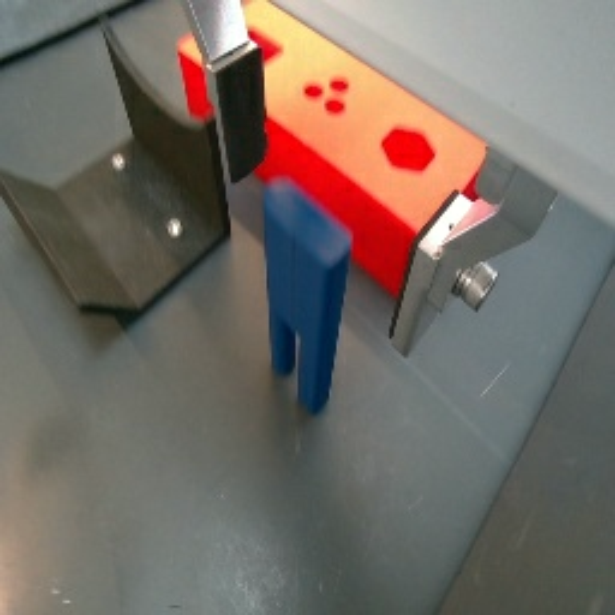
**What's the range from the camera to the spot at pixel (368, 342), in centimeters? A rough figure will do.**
about 24 cm

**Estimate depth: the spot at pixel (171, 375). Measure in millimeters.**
about 225 mm

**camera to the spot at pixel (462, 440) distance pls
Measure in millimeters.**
about 210 mm

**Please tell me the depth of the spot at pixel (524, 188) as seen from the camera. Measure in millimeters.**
about 78 mm

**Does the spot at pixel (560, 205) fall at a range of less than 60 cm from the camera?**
yep

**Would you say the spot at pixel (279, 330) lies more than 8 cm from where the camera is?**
yep

